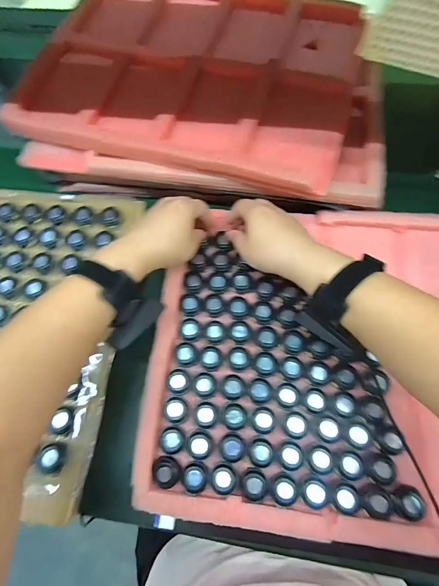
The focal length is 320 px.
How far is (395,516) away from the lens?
0.32 metres

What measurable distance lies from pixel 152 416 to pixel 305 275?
0.23 m

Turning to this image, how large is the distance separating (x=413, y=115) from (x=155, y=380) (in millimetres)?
856

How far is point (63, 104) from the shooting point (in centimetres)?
43.6

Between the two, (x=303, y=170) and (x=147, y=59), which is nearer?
(x=303, y=170)

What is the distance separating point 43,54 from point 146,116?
206mm

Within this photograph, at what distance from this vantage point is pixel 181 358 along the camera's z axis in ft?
1.23

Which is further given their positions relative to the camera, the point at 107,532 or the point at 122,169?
the point at 107,532

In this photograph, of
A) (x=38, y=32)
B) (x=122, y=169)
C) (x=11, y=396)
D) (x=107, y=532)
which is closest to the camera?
(x=11, y=396)

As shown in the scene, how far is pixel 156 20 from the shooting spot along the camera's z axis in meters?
0.51

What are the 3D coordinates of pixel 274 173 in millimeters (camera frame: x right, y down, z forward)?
(67, -145, 383)

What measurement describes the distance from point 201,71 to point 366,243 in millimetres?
334

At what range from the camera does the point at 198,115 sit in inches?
16.46

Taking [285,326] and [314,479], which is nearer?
[314,479]

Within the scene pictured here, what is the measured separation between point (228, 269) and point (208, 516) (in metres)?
0.27

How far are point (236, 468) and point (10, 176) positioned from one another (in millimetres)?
703

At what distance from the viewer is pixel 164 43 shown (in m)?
0.49

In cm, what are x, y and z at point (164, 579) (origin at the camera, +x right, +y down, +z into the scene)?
(-6.7, 34.7, 38.8)

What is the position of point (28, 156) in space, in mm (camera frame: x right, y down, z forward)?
(-266, -191, 436)

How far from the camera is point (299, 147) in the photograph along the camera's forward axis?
0.39m

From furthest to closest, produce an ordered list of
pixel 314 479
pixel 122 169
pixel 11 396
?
pixel 122 169
pixel 314 479
pixel 11 396

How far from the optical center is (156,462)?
339 millimetres

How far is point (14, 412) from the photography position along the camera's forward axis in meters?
0.22
